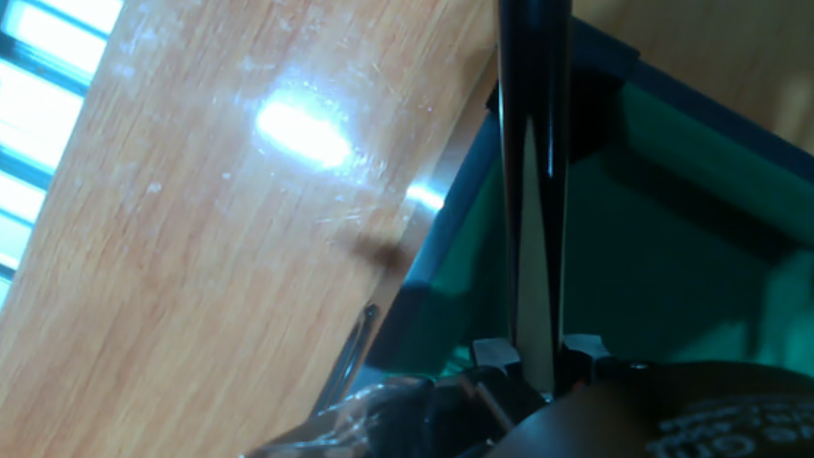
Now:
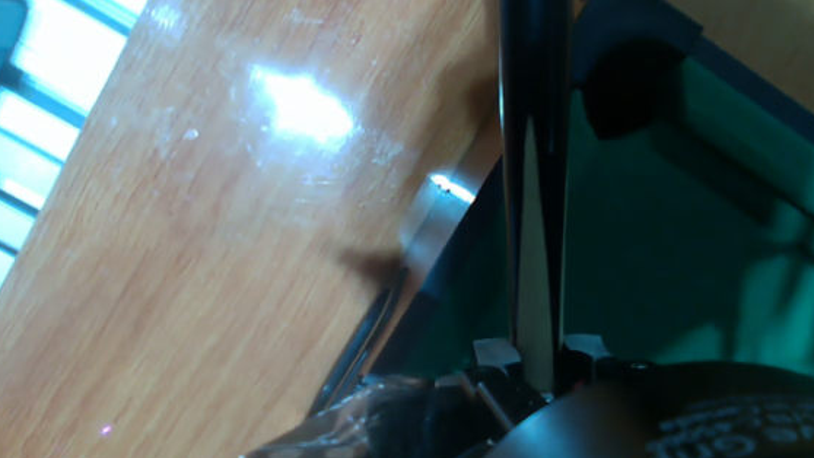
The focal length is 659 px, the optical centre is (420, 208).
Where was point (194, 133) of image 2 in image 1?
[157, 186]
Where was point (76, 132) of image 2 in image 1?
[43, 194]
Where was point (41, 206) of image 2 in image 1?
[16, 269]
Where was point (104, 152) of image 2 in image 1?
[72, 212]
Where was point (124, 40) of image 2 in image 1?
[81, 101]
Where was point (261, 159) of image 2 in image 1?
[226, 206]
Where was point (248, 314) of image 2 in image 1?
[227, 359]
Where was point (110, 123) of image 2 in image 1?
[75, 183]
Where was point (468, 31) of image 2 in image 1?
[421, 63]
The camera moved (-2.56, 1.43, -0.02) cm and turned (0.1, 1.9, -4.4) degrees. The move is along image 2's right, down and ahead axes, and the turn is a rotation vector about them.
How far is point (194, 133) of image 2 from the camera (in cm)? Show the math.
Same point in image 1: (157, 186)
Lens distortion: small
Without the rotation = (157, 186) rotated by (-0.1, -1.9, 4.4) degrees = (134, 166)
Disparity in x = 134 - 194 = -60 px
Pixels from centre = 134 - 420 = -286 px
Depth = (focal length * move right - pixels from centre * move ahead) / disparity = (659 * (-2.56) - (-286) * (-0.02)) / (-60) = (-1687.04 - 5.72) / (-60) = -1692.76 / (-60) = 28.2 cm
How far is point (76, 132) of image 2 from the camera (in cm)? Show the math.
Same point in image 1: (43, 194)
Lens distortion: small
Without the rotation = (43, 194) rotated by (-0.1, -1.9, 4.4) degrees = (16, 165)
Disparity in x = 16 - 76 = -60 px
Pixels from centre = 16 - 420 = -404 px
Depth = (focal length * move right - pixels from centre * move ahead) / disparity = (659 * (-2.56) - (-404) * (-0.02)) / (-60) = (-1687.04 - 8.08) / (-60) = -1695.12 / (-60) = 28.3 cm
